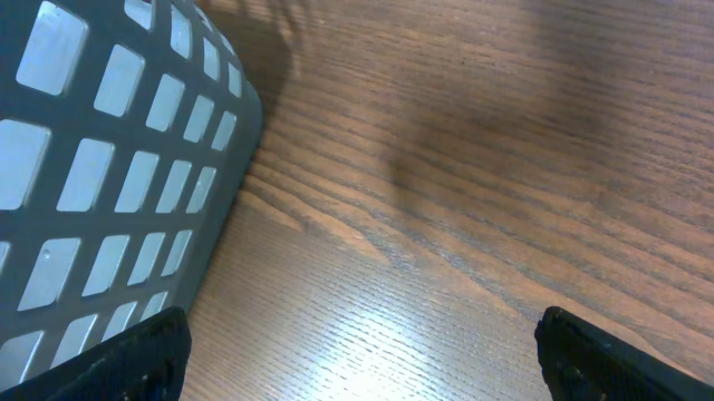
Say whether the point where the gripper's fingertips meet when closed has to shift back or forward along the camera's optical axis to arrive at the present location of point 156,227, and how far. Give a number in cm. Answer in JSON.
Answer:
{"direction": "forward", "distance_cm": 6.3}

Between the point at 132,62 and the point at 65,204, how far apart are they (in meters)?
0.050

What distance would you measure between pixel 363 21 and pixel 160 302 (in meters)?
0.202

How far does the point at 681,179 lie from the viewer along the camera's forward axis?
0.595ft

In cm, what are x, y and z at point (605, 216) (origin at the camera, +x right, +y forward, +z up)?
(12.9, 18.8, -0.8)

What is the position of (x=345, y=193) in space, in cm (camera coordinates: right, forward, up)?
(-0.8, 22.1, 0.5)

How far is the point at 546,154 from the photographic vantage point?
197 mm

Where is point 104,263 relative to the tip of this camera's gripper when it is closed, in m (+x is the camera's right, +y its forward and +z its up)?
(-0.096, 0.041, 0.010)

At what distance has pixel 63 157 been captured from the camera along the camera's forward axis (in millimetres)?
105

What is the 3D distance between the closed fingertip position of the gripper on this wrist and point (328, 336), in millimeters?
130

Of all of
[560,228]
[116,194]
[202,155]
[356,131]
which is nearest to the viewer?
[116,194]

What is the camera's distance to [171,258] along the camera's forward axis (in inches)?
7.12

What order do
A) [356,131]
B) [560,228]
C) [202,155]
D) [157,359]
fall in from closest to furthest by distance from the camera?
[157,359] → [202,155] → [560,228] → [356,131]

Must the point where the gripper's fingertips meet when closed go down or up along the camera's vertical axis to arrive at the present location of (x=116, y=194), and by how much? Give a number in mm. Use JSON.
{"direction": "up", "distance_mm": 36}

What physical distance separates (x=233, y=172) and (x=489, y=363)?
180 millimetres

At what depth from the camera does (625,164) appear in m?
0.188

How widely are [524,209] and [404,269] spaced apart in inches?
2.91

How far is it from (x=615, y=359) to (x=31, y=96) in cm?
14.6

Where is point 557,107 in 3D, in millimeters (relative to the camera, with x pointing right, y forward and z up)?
(109, 198, 52)

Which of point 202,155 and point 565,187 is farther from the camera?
point 565,187

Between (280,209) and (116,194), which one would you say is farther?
(280,209)

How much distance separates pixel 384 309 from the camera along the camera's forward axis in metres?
0.209

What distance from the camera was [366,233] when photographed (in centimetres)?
21.6

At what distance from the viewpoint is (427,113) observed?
0.214 meters

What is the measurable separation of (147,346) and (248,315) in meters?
0.153

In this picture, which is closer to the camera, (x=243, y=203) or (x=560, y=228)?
(x=560, y=228)

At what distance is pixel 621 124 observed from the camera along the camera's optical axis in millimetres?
190
